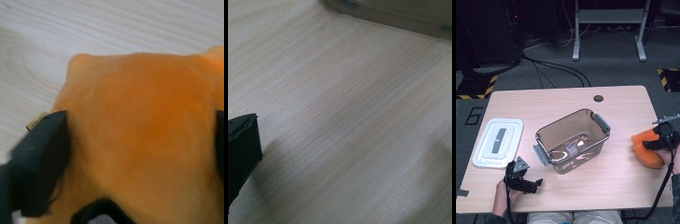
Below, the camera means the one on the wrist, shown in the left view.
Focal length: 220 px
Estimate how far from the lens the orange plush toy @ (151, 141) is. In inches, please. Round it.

3

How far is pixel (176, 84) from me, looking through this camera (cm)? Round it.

8

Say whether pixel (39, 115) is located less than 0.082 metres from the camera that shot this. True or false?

False

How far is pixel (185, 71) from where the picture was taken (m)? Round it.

0.09

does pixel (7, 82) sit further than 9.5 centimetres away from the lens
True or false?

True

